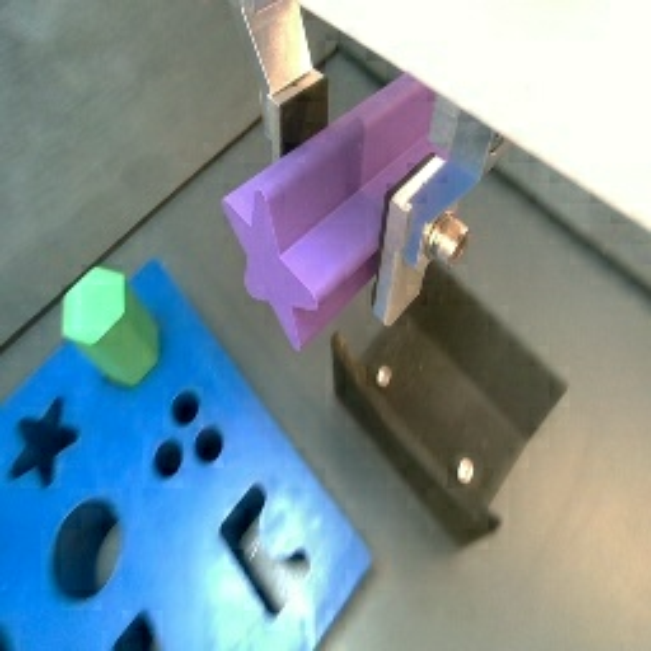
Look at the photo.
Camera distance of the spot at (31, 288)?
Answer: Approx. 346 mm.
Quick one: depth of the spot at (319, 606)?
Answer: Approx. 217 mm.
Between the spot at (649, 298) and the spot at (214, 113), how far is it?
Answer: Approx. 407 mm.
